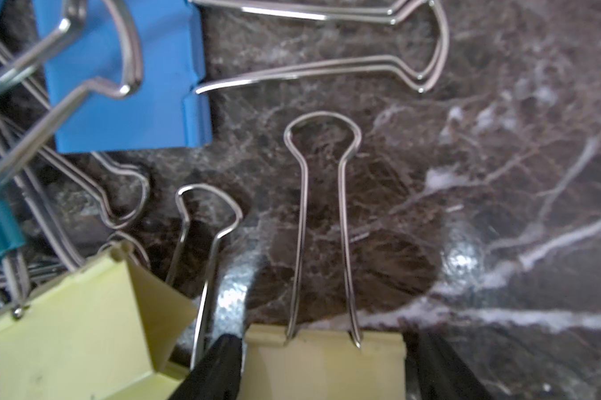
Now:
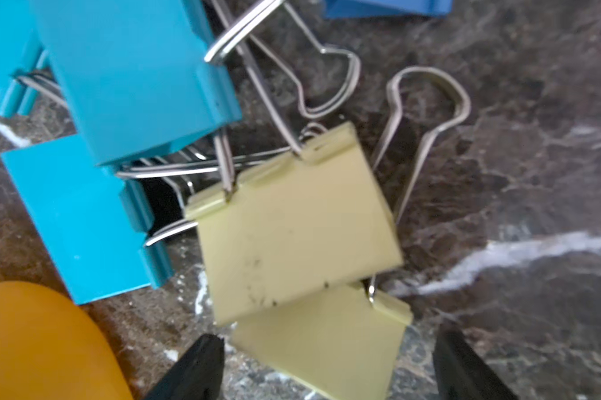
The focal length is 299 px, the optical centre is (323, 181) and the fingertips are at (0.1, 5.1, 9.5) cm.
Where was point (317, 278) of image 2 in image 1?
[85, 393]
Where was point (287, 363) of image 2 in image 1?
out of view
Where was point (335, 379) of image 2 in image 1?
out of view
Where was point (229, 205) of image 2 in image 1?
[18, 322]
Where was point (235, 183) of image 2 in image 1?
[26, 301]
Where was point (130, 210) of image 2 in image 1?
out of view
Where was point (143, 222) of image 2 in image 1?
out of view
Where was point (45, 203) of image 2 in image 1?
out of view
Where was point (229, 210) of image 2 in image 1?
[19, 327]
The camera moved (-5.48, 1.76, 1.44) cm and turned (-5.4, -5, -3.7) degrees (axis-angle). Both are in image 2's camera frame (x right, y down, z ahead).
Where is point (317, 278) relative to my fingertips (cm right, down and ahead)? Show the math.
In image 1: (85, 393)
Lens distortion: small
Corrected for the turn = (85, 393) rotated by (5.4, 5, 3.7) degrees = (126, 329)
Shift in x = 126 - 317 = -191 px
Pixels from centre = 126 - 323 = -197 px
Depth = (focal length * move right - pixels from centre * move ahead) / shift = (299 * (-5.48) - (-197) * 1.44) / (-191) = (-1638.52 - (-283.68)) / (-191) = -1354.84 / (-191) = 7.1 cm
Right of the camera = (x - centre x) * depth / focal length = (317 - 323) * 7.1 / 299 = -0.1 cm
Down from the camera = (y - centre y) * depth / focal length = (278 - 181) * 7.1 / 299 = 2.3 cm
From the fingertips = (right, down, depth) - fingertips = (-0.1, 2.3, 7.1) - (0.1, 5.1, 9.5) = (-0.2, -2.8, -2.4) cm
Is that point where the fingertips would close? no
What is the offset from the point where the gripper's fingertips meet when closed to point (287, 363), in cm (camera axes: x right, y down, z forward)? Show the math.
In image 1: out of view, so can't triangulate
Depth ≈ 8.9 cm
Right of the camera ≈ -1.1 cm
Down from the camera ≈ 5.0 cm
From the fingertips = (right, down, depth) - fingertips = (-1.1, 5.0, 8.9) - (0.1, 5.1, 9.5) = (-1.2, -0.1, -0.6) cm
Is that point where the fingertips would close? yes
